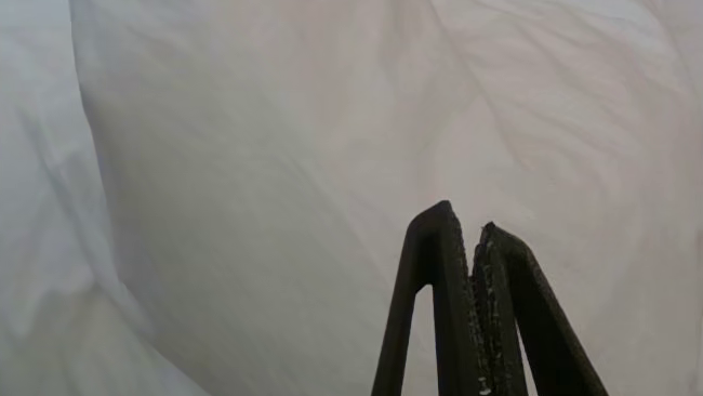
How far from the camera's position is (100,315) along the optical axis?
0.453 metres

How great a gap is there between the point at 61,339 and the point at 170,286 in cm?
15.2

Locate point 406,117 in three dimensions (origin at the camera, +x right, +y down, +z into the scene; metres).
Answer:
(0.026, -0.038, 0.334)

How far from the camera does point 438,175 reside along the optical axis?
0.322 meters

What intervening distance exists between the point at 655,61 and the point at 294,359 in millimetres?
317

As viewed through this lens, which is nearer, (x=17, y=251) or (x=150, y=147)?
(x=150, y=147)

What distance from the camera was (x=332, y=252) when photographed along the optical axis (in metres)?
0.307

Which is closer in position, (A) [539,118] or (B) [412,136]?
(B) [412,136]

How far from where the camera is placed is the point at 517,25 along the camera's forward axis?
1.542 ft

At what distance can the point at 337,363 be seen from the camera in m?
0.309

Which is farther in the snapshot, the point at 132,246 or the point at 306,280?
the point at 132,246

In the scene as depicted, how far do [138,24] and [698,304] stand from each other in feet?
1.078

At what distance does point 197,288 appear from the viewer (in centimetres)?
33.7

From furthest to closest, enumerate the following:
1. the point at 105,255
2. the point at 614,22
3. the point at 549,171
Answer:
1. the point at 614,22
2. the point at 105,255
3. the point at 549,171

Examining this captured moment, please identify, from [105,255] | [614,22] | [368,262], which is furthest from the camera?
[614,22]

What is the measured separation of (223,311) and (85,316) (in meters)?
0.163

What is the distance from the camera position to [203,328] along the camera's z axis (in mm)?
341

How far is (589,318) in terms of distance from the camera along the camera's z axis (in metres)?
0.312

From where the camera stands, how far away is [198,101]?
1.070 feet

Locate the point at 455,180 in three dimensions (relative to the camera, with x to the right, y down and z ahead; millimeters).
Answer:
(48, -8, 321)

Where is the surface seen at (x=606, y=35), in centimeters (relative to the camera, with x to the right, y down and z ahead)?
(17.5, -11.2, 47.7)

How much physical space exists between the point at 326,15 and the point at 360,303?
143 millimetres

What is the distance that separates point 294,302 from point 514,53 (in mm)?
220
